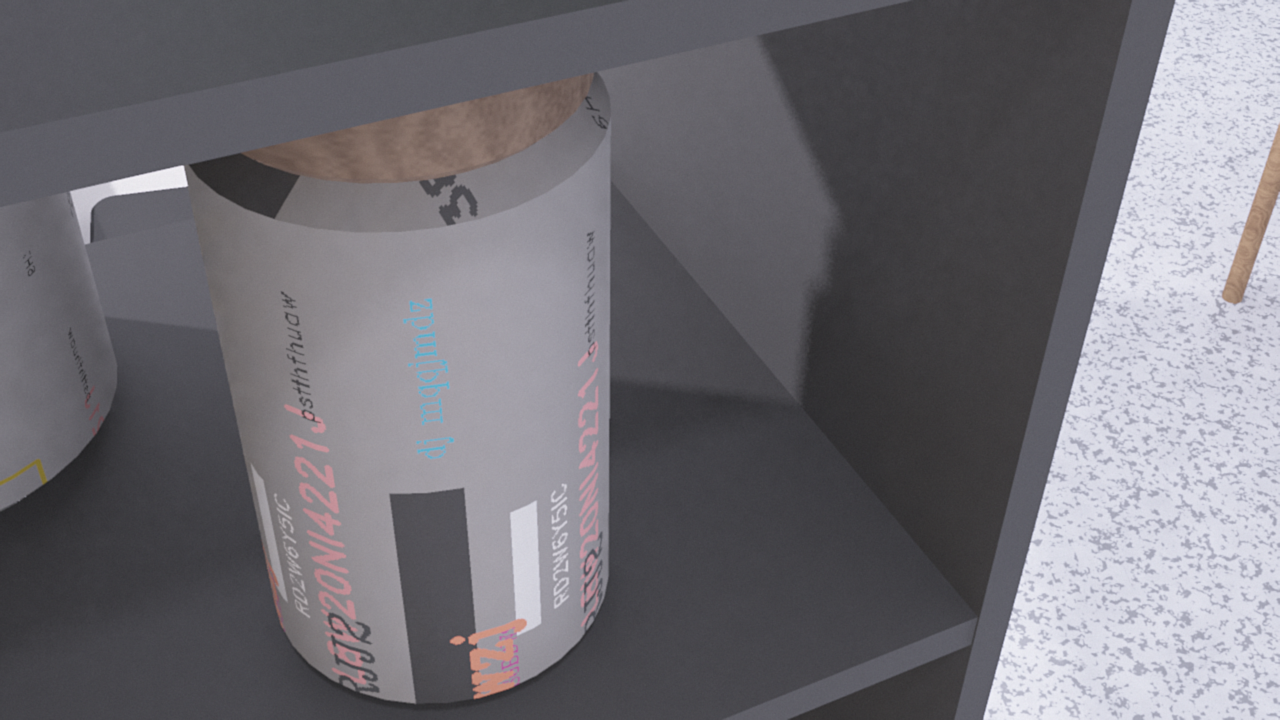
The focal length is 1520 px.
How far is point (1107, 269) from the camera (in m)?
2.155
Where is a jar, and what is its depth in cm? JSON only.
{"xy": [424, 383], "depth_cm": 22.8}
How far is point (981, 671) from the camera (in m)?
0.317
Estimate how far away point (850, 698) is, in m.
0.370
